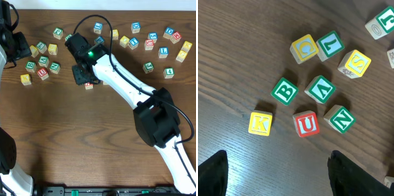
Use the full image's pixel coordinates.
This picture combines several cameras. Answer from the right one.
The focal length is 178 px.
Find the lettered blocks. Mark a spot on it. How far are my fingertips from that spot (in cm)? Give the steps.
Where the fingertips would meet: pixel (275, 160), depth: about 9.5 cm
Lettered blocks: pixel (308, 124), depth: about 25.2 cm
Ahead = object depth - fingertip depth = 25.2 - 9.5 = 15.7 cm
Right of the fingertips: about 4.5 cm
Down from the fingertips: about 0.4 cm
Distance = sqrt(ahead^2 + right^2 + down^2) = sqrt(15.7^2 + 4.5^2 + 0.4^2) = 16.3 cm
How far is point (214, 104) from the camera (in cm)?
27.7
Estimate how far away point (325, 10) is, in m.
0.279
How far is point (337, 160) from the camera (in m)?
0.083
